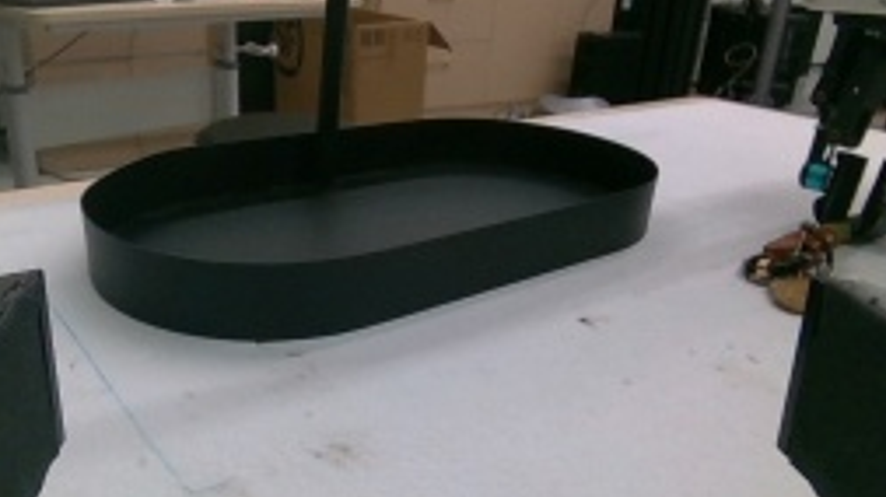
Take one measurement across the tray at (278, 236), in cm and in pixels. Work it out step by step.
True size ≈ 25.6 cm
Edge pixels: (88, 261), (648, 194)
Size in pixels = √((648 − 88)² + (261 − 194)²) = 564 px
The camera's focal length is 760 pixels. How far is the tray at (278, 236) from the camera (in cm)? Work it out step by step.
Depth = focal length × true size / size in pixels = 760 × 25.6 / 564 = 34.5 cm
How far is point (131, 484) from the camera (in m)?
0.20
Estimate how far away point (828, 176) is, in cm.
39.8
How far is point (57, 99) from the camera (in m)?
1.85
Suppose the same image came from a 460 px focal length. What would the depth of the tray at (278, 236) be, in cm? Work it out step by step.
Depth = focal length × true size / size in pixels = 460 × 25.6 / 564 = 20.9 cm
